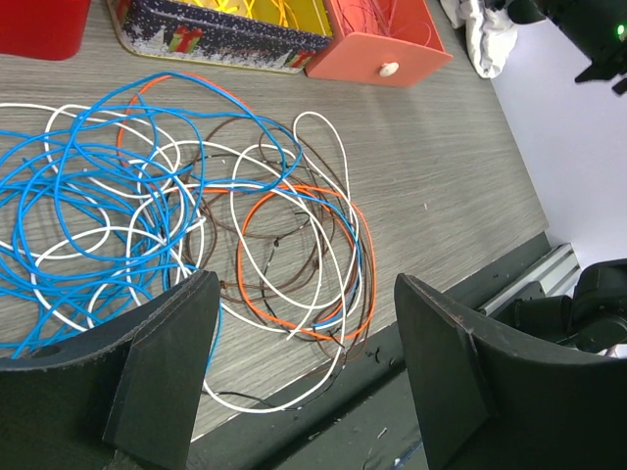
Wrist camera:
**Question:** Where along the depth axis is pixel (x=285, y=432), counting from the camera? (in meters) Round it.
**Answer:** 0.28 m.

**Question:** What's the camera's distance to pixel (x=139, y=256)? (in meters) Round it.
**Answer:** 0.23 m.

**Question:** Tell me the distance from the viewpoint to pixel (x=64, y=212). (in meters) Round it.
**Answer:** 0.22 m.

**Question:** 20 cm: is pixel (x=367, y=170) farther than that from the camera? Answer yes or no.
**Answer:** Yes.

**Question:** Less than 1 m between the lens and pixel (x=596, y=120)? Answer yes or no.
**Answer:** Yes.

